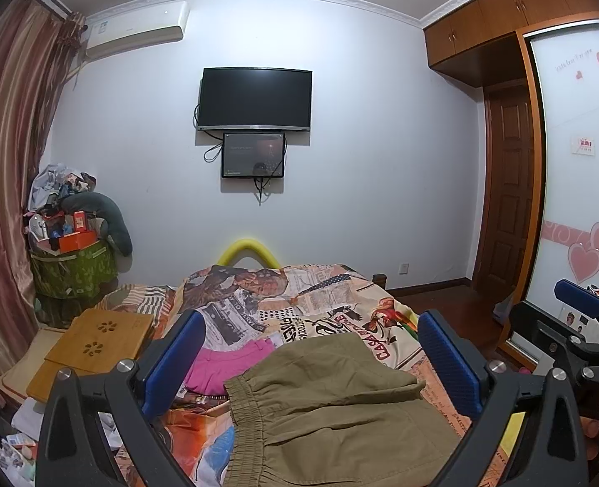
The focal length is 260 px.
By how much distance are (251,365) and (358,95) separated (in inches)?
70.02

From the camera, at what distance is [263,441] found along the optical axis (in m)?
0.301

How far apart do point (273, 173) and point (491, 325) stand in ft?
6.333

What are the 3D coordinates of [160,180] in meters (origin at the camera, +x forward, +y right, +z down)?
(1.477, -0.926, -0.411)

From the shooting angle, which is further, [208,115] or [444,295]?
[444,295]

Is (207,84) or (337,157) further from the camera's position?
(337,157)

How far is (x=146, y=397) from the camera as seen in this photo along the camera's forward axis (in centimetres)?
5.9

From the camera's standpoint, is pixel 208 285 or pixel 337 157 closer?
pixel 208 285

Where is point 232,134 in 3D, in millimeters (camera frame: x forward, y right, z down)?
(1438, -416, -664)

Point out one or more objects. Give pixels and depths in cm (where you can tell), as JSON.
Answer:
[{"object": "wardrobe", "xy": [581, 179]}, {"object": "cluttered green bin", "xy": [73, 266]}, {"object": "wooden lap tray", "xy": [98, 345]}, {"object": "newspaper-print bedspread", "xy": [310, 304], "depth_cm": 86.2}, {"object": "pink garment", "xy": [223, 362], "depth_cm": 59.7}]

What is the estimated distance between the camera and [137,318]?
2.524 ft

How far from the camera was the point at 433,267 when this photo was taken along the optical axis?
2107 millimetres

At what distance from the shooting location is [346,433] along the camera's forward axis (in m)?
0.298

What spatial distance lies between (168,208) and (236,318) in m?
1.093

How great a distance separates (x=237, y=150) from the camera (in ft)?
4.813

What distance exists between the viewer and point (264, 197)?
1.650 meters

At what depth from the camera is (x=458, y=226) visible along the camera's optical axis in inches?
80.90

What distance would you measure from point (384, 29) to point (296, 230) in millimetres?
1817
